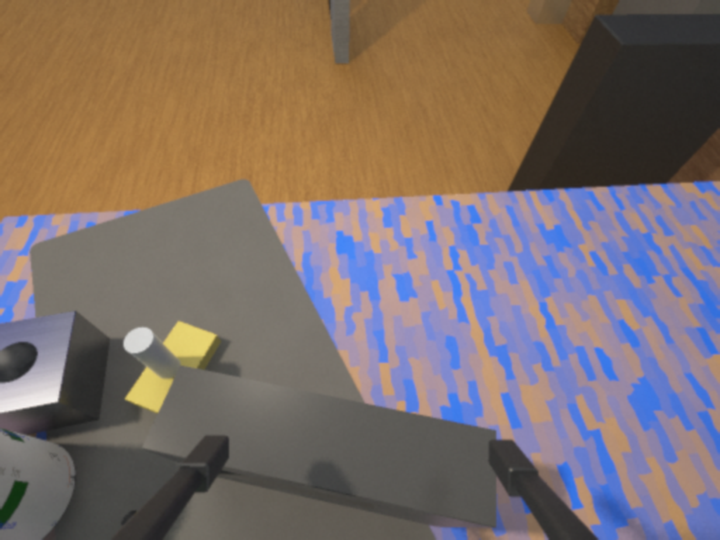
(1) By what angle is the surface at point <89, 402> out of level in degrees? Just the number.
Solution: 90
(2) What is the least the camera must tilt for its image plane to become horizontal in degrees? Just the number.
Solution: 34
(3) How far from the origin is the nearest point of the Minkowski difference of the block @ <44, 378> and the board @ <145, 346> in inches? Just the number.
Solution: 1
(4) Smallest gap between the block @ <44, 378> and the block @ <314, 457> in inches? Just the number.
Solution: 4
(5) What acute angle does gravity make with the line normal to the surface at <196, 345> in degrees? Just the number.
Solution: 0
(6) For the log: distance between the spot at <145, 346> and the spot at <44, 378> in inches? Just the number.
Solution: 3
